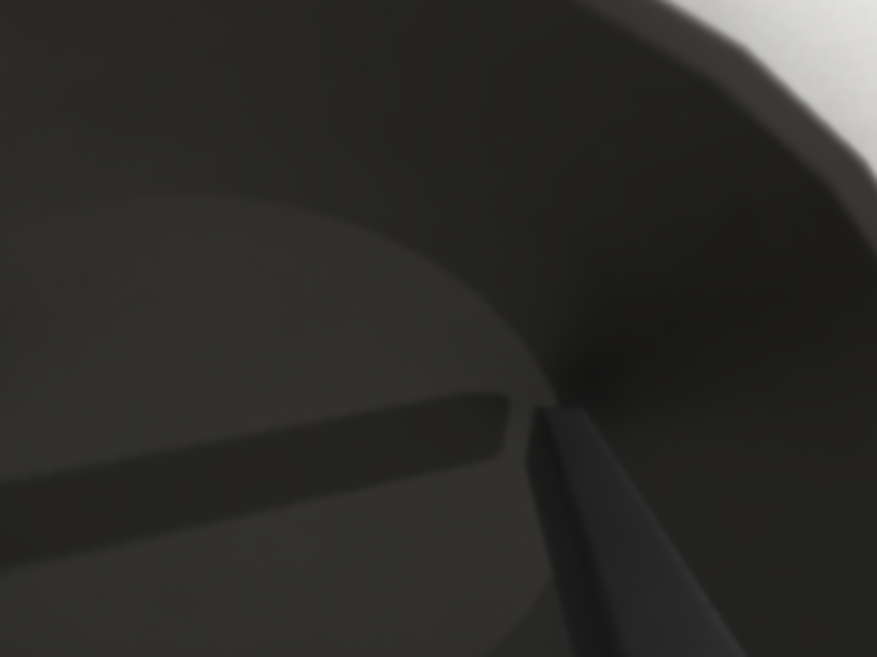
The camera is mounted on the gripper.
my fingertips and the plate at [291, 288], less than 4 centimeters apart?
Yep

